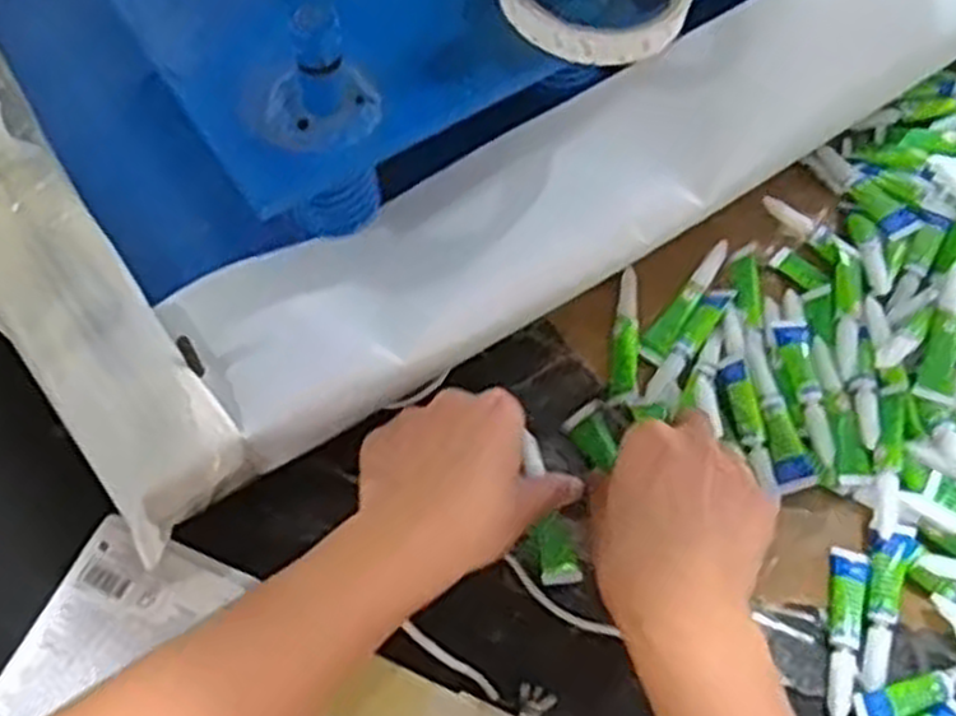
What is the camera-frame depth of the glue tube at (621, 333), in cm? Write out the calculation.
Edge pixels: (628, 267), (622, 401)
Real size parallel to the image plane: about 7.4 cm
Size in the image = sqrt((628 - 622)^2 + (401 - 267)^2) = 134 px
Focal length: about 980 px
Depth = focal length * real size / size in the image = 980 * 7.4 / 134 = 54.1 cm
